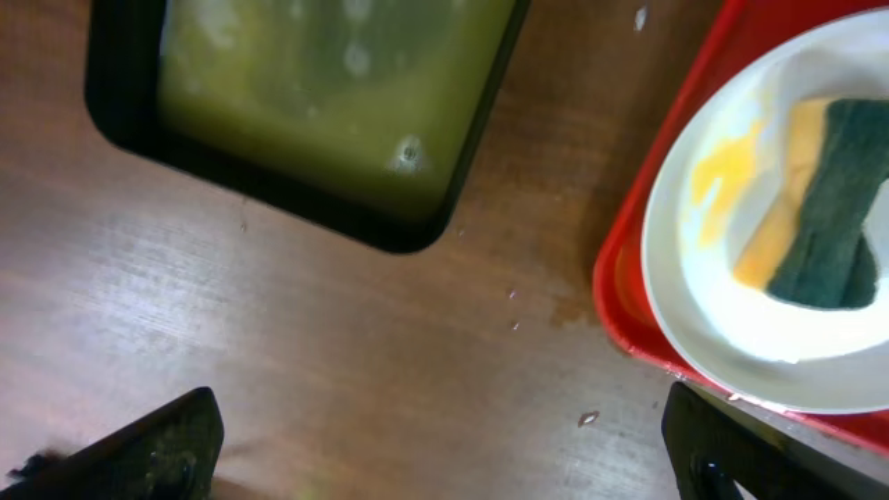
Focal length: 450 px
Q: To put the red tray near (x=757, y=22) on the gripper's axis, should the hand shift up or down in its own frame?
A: Up
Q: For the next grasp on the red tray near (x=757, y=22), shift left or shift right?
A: Right
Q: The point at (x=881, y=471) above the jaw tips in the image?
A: No
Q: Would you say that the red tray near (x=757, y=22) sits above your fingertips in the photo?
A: Yes
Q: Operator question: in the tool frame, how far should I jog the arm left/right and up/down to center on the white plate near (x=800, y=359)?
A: Right 19.3 centimetres, down 8.7 centimetres
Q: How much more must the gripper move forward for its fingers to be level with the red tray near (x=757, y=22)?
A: 16.0 centimetres
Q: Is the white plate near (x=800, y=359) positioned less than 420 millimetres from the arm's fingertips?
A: Yes
